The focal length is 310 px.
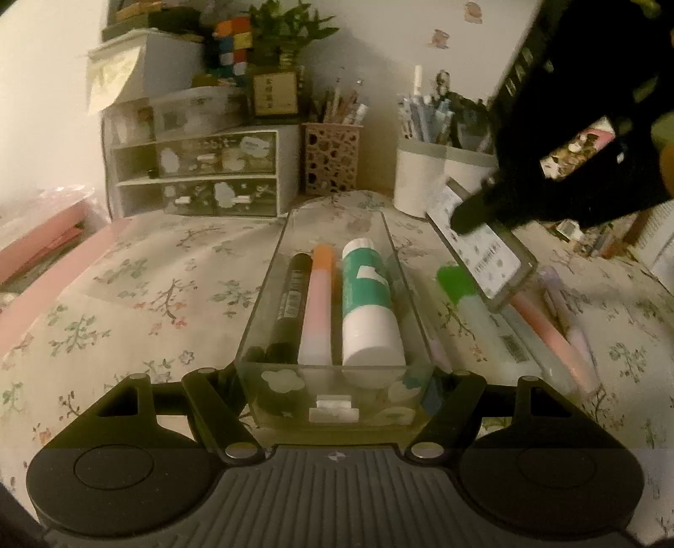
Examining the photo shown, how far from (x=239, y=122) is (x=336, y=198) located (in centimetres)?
15.5

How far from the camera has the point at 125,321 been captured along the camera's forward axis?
17.7cm

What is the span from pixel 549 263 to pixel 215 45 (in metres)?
0.47

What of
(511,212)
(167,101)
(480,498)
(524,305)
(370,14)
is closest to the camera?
(480,498)

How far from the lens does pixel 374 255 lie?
7.78 inches

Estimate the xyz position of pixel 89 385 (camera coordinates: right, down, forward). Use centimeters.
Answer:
(-13.8, 5.7, 13.0)

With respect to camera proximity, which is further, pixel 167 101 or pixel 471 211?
pixel 167 101

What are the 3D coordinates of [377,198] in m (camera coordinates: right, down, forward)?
(0.051, -0.104, 0.371)

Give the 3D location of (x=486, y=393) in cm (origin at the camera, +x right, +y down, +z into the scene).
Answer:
(4.6, 3.3, 8.5)

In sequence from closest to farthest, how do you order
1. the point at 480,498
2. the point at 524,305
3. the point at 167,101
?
the point at 480,498 → the point at 524,305 → the point at 167,101

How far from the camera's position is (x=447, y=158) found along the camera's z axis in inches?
11.57

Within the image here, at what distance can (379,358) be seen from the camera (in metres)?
0.13

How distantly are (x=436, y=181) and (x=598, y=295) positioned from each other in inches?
8.19

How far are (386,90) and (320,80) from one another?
0.09 meters

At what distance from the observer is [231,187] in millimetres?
310

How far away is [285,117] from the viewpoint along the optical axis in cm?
34.2

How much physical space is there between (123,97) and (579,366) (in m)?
0.42

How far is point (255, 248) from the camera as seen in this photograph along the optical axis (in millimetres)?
265

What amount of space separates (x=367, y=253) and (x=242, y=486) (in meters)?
0.17

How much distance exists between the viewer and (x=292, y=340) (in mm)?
142

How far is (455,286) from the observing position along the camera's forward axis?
0.690ft

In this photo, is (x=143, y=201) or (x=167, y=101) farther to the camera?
(x=143, y=201)

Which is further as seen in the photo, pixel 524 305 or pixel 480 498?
pixel 524 305
